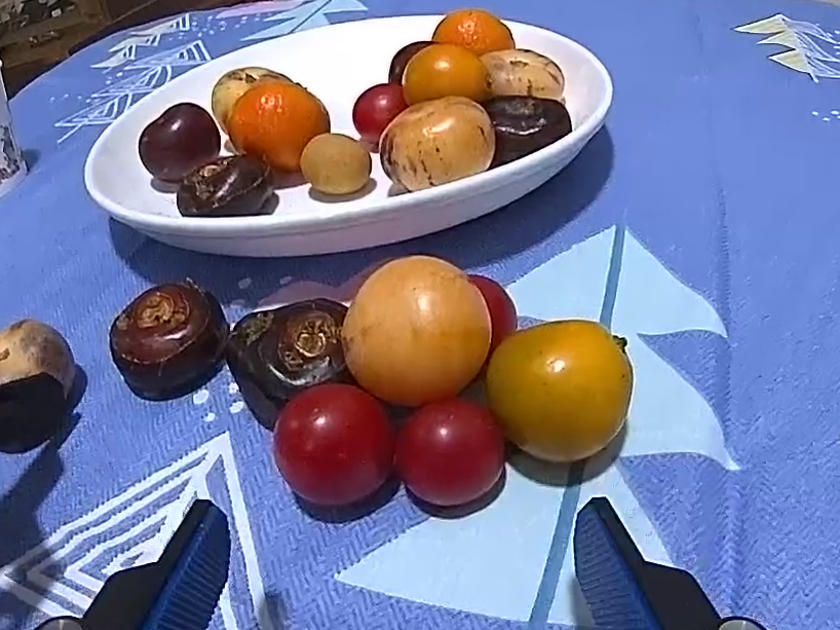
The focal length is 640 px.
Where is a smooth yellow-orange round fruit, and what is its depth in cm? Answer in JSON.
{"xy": [414, 326], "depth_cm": 15.1}
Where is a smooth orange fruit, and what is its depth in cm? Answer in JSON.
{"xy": [272, 121], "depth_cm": 25.4}
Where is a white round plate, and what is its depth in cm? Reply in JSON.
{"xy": [340, 61], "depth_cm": 37.1}
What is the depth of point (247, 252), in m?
0.220
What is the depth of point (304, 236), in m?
0.207
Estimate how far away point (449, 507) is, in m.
0.161
